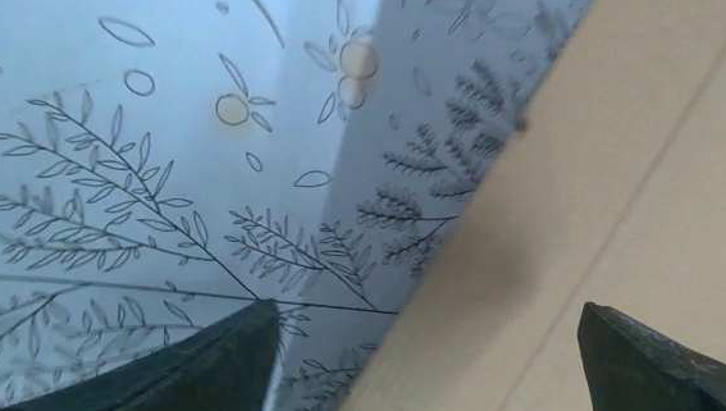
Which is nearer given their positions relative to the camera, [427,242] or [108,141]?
[108,141]

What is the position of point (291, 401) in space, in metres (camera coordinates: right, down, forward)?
(-0.021, 0.059, 0.165)

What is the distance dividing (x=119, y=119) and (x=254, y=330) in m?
0.06

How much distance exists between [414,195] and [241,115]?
0.06 metres

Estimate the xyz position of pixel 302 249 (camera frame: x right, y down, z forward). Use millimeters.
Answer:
(-17, 13, 165)

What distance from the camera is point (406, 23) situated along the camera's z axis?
0.18m

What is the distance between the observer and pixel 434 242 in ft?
0.62

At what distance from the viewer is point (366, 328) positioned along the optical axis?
17.7cm

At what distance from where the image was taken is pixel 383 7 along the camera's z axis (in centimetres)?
17.4

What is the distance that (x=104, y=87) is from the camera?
137 millimetres

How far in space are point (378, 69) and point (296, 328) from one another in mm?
83

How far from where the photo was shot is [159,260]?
145 millimetres

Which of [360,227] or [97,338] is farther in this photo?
[360,227]

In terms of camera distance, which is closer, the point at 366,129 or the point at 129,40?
the point at 129,40

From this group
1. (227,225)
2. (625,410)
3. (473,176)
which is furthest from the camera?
(473,176)

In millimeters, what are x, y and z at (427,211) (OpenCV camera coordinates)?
(22, 2, 188)

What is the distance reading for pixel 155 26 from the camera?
0.467 ft

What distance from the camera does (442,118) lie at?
0.618 ft

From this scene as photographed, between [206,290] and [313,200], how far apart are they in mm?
39

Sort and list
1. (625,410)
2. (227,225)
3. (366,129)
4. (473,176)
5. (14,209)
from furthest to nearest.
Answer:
(473,176) → (366,129) → (227,225) → (14,209) → (625,410)

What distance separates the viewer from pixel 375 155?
0.578 feet

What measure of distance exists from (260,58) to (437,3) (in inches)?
2.58

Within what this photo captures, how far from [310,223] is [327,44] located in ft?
0.17
